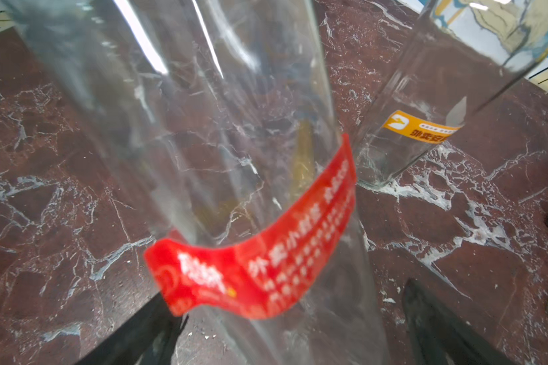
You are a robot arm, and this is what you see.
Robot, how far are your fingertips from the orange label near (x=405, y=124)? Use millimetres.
Close to 127 millimetres.
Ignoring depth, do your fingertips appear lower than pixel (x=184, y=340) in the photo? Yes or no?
No.
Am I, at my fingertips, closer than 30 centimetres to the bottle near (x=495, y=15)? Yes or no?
yes
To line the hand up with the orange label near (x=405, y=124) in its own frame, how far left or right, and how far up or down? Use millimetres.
Shift 79 millimetres to the right and 40 millimetres up.
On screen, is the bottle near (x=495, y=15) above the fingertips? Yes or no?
Yes.
